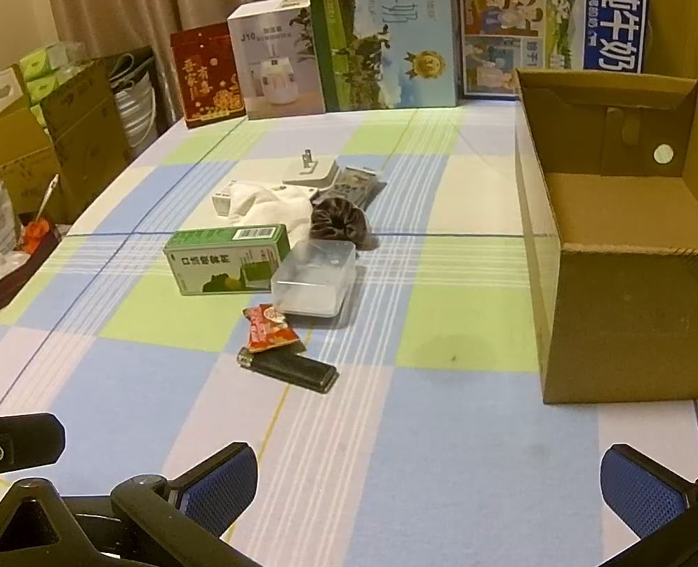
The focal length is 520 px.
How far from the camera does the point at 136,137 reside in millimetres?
1645

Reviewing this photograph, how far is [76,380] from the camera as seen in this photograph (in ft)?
1.403

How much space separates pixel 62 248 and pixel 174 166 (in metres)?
0.207

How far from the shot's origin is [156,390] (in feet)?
1.322

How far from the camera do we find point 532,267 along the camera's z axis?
1.356ft

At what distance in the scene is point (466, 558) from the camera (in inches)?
10.22

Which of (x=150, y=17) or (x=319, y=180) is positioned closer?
(x=319, y=180)

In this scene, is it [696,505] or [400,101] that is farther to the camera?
[400,101]

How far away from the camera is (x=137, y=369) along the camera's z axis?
16.83 inches

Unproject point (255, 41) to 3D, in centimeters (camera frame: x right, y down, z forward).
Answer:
(-15.1, -36.7, 73.8)

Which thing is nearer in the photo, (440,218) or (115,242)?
(440,218)

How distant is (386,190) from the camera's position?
1.929ft

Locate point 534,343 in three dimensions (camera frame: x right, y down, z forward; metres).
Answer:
(0.139, 0.045, 0.377)

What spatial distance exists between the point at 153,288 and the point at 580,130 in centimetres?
48.2

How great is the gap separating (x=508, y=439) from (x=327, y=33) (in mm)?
627

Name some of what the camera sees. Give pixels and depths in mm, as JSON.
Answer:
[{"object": "open cardboard box", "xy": [675, 230], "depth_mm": 454}]

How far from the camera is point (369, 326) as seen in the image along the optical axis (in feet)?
1.388

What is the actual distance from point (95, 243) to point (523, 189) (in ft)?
1.665
